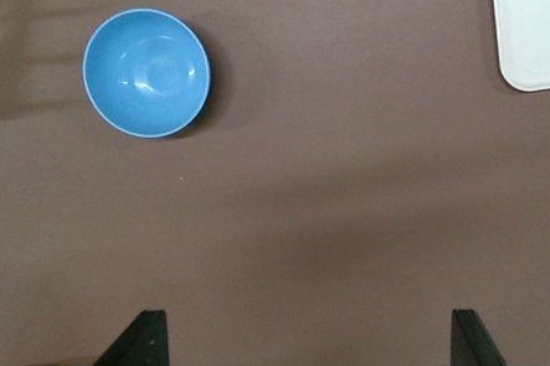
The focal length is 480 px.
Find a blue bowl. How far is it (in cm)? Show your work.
Pixel: (148, 72)
Opposite edges: (99, 26), (193, 119)
Size in pixels = sqrt((193 - 99)^2 + (119 - 26)^2) = 132 px
Real size: about 14.0 cm
Depth = focal length * real size / size in pixels = 480 * 14.0 / 132 = 50.9 cm
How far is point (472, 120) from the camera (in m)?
0.552
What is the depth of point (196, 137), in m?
0.564
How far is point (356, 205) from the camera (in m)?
0.569
